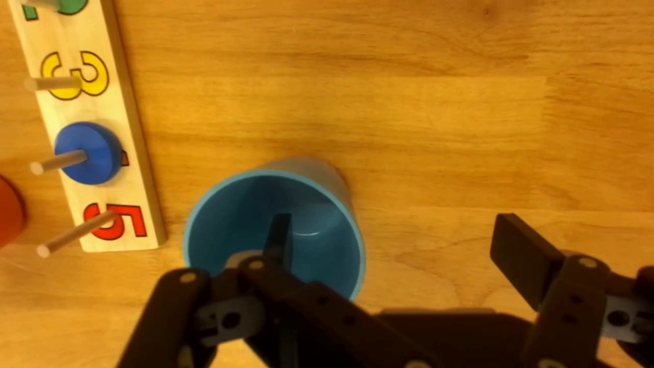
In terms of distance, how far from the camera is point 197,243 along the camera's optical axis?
0.531ft

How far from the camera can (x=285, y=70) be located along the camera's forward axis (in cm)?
21.3

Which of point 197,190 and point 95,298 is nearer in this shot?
point 197,190

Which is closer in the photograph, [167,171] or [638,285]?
[638,285]

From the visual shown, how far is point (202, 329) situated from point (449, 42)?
18.0 cm

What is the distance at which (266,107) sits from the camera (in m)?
0.220

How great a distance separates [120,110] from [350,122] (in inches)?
5.32

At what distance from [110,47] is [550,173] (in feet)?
0.848

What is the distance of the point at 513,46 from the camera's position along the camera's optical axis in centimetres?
19.7

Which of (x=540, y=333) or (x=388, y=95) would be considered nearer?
(x=540, y=333)

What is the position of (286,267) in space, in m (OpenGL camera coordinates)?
(-0.014, -0.028, -0.129)

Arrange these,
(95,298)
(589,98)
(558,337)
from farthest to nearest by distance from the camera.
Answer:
(95,298) → (589,98) → (558,337)

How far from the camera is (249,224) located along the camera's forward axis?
0.693 ft

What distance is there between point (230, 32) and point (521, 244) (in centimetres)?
18.1

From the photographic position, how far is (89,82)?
0.715 ft

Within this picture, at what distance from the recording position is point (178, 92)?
0.223 m

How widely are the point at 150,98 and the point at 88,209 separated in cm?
8.5

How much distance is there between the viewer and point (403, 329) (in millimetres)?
85

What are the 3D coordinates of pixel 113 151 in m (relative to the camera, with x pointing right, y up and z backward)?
(-0.126, 0.020, -0.220)

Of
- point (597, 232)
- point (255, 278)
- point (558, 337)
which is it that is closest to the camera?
point (558, 337)

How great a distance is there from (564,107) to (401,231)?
112 millimetres

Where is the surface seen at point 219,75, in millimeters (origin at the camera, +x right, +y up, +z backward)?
(-63, 64, -217)

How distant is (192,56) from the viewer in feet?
0.708
